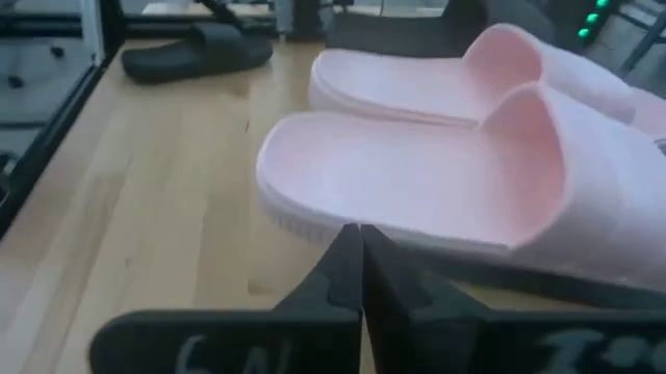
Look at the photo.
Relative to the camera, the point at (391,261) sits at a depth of 0.08 m.
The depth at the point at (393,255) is 0.08 m.
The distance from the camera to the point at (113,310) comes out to 0.29 m.
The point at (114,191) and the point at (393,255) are 0.39 m apart.
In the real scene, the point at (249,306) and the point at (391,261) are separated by 0.25 m, point to point.
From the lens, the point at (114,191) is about 0.37 m away.
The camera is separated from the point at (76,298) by 0.29 m.
